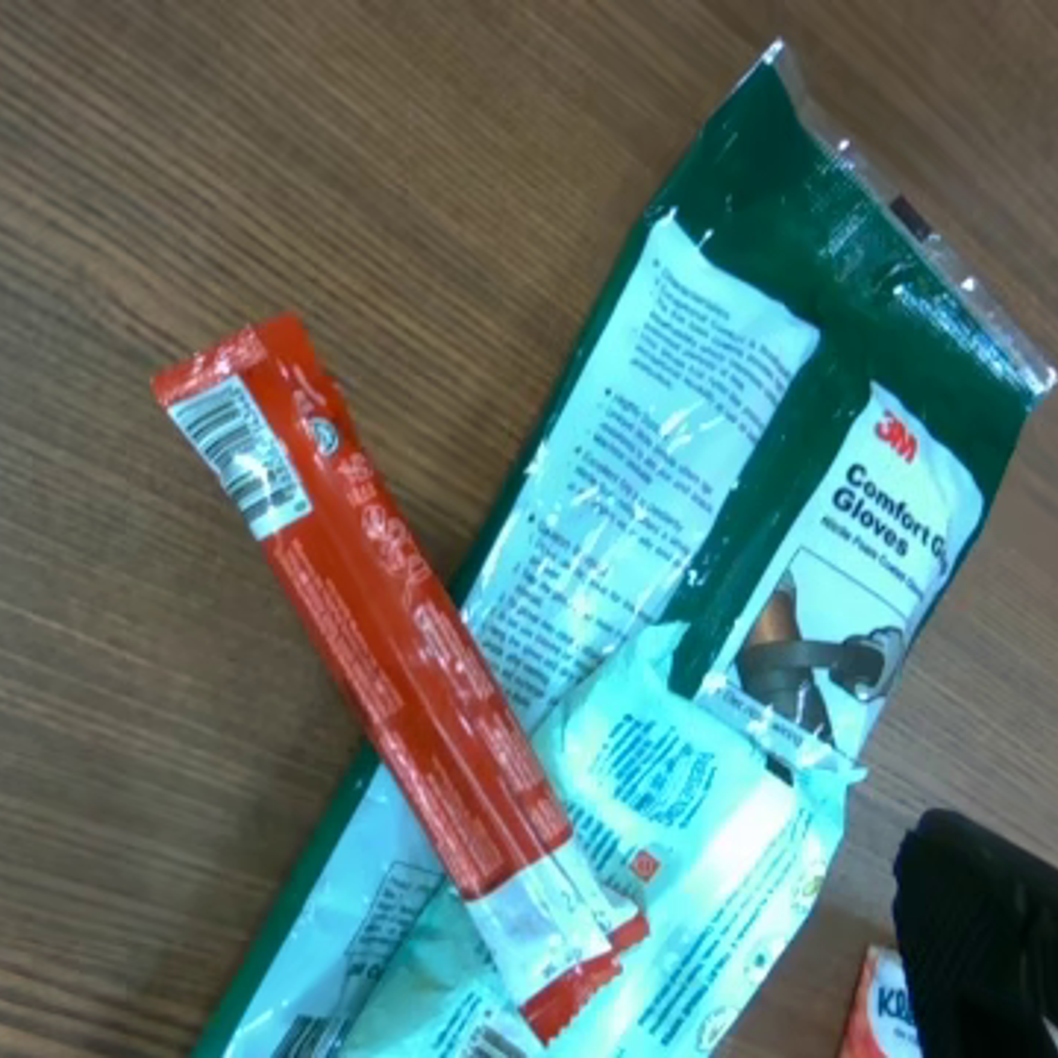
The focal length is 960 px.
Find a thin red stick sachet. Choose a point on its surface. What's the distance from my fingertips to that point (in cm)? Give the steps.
Where the fingertips would meet: pixel (401, 868), depth ≈ 9.5 cm
Thin red stick sachet: pixel (248, 398), depth ≈ 19.0 cm
Ahead = object depth − fingertip depth = 19.0 − 9.5 = 9.5 cm
Right of the fingertips ≈ -3.1 cm
Down from the fingertips ≈ -6.0 cm
Distance = √(ahead² + right² + down²) = √(9.5² + (-3.1)² + (-6.0)²) = 11.7 cm
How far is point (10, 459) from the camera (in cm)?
18.2
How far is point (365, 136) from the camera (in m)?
0.200
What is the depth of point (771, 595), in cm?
23.4
